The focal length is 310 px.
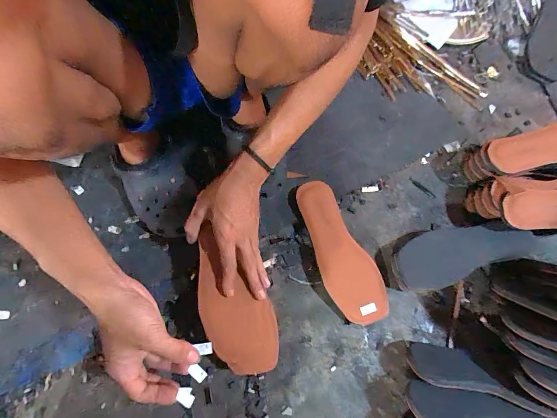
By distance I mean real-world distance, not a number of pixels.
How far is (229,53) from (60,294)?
1.452 ft

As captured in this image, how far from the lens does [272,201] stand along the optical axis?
0.534 m

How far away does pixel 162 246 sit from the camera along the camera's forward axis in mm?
496

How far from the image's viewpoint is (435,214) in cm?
55.6

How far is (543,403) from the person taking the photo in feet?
1.270

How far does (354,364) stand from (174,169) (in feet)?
1.374

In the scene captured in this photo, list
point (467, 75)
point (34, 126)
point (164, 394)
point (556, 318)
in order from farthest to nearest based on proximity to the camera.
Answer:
point (467, 75)
point (556, 318)
point (164, 394)
point (34, 126)

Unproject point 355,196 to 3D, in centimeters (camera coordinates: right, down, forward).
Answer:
(14.2, -2.3, 56.6)

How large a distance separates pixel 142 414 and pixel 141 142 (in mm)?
406

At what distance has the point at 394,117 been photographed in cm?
61.6

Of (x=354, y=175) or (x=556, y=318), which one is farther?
(x=354, y=175)

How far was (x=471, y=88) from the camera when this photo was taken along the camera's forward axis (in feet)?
2.179

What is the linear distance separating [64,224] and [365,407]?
46.0 centimetres

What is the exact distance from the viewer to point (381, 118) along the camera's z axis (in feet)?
2.021

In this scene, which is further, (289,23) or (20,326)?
(20,326)

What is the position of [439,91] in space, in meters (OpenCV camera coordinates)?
(0.345, -0.250, 0.653)

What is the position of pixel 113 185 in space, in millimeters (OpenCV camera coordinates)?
(-288, -40, 533)

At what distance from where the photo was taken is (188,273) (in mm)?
500

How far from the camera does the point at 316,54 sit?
0.226 meters

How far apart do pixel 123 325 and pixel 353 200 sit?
0.413 m

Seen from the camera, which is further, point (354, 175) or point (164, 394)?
point (354, 175)

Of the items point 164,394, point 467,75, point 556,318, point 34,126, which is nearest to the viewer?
point 34,126

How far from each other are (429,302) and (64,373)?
1.914 feet
